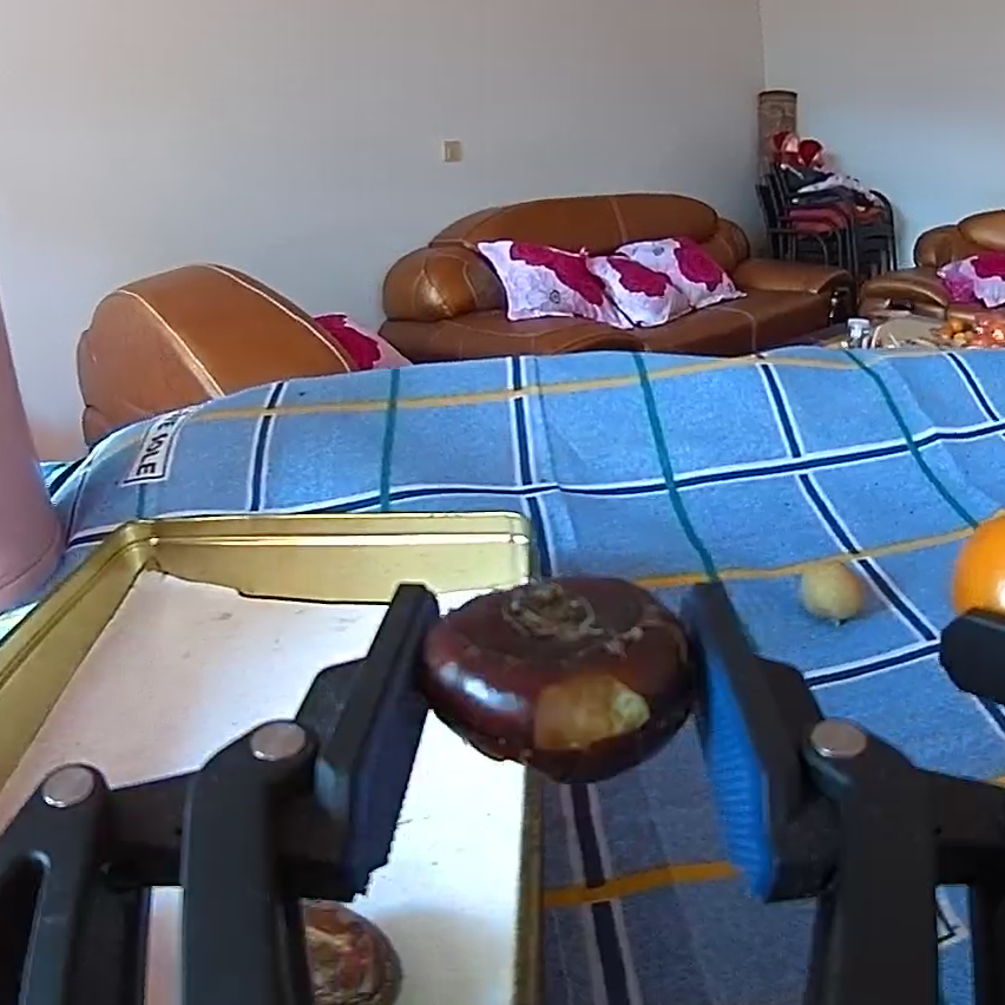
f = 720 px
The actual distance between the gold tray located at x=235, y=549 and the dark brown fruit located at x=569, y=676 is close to 264 millimeters.
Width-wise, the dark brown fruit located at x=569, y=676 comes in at 37 millimeters.
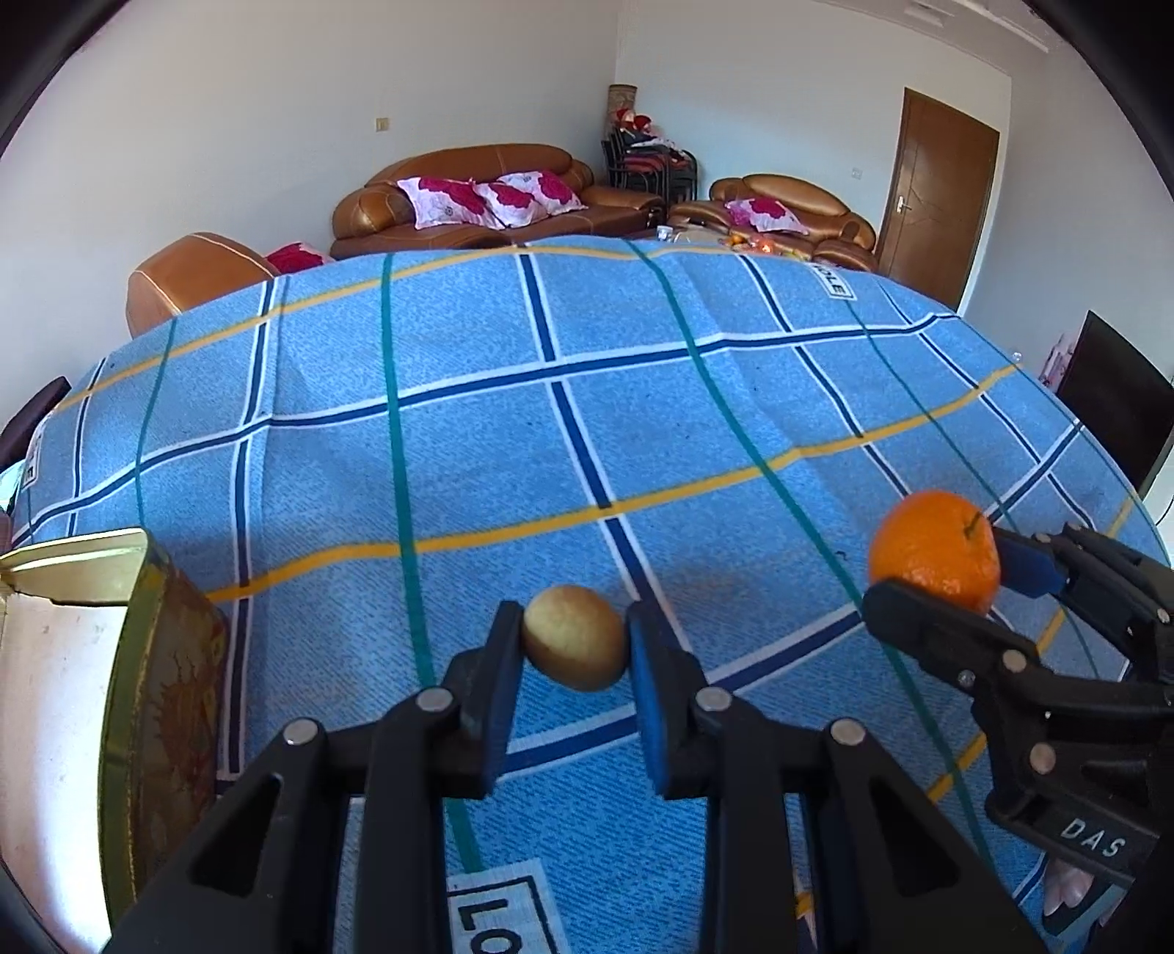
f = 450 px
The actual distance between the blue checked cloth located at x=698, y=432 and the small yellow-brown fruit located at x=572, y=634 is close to 135 millimeters.
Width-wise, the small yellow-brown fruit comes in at 25 millimeters.
